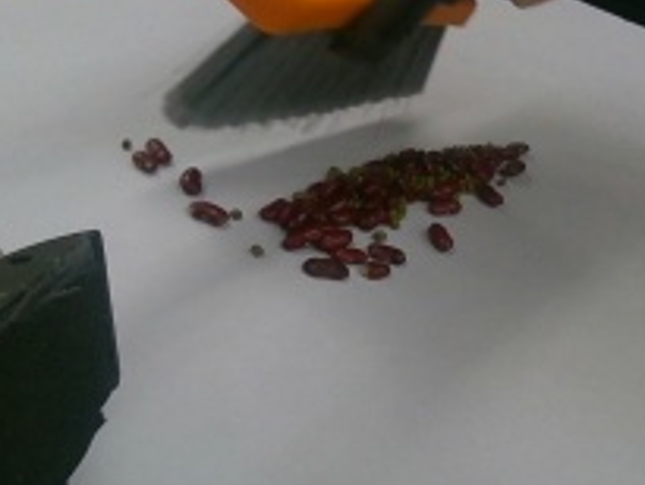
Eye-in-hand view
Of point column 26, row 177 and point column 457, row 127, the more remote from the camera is point column 457, row 127.
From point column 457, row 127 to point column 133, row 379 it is 23 centimeters.
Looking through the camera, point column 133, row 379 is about 21 centimeters away.
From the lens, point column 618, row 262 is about 30 centimeters away.
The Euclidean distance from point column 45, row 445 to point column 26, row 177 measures 22 centimeters.
